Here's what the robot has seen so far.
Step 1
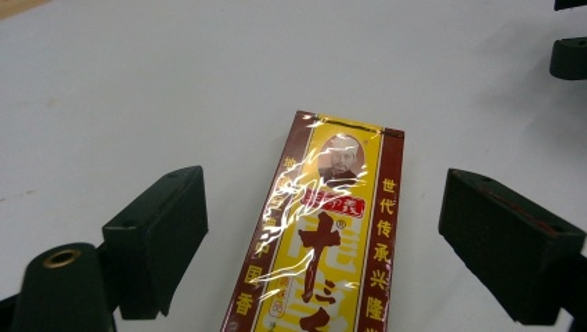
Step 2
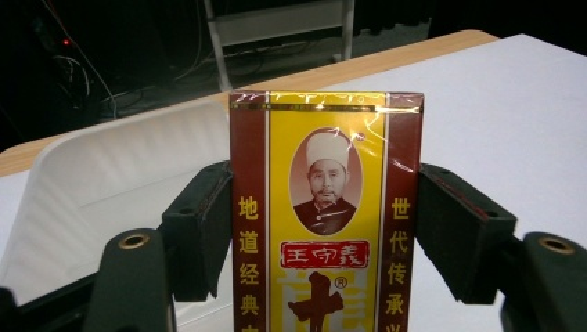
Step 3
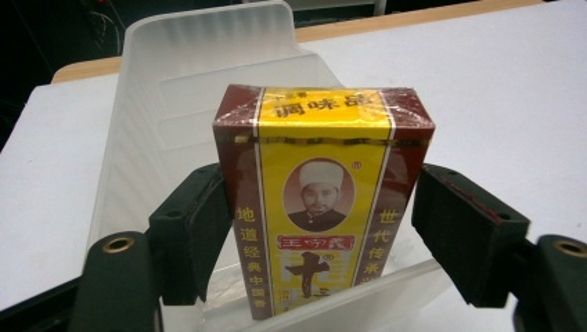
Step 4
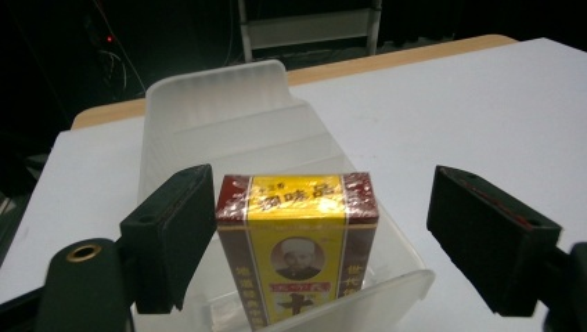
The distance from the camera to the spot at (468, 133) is 34cm.
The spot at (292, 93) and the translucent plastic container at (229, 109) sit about 15cm from each other.
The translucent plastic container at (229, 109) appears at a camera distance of 29cm.
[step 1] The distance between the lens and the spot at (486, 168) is 17cm.
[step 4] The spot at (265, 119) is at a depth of 27cm.
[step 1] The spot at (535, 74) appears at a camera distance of 21cm.
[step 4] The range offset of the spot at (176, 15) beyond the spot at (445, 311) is 106cm.
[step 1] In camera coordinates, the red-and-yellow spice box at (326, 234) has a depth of 12cm.
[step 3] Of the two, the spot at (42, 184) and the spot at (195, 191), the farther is the spot at (42, 184).
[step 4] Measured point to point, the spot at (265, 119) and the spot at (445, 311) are 20cm apart.
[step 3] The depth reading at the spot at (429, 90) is 31cm.
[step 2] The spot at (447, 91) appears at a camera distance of 38cm.
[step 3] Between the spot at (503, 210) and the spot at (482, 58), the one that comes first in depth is the spot at (503, 210).
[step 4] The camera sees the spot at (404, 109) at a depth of 38cm.
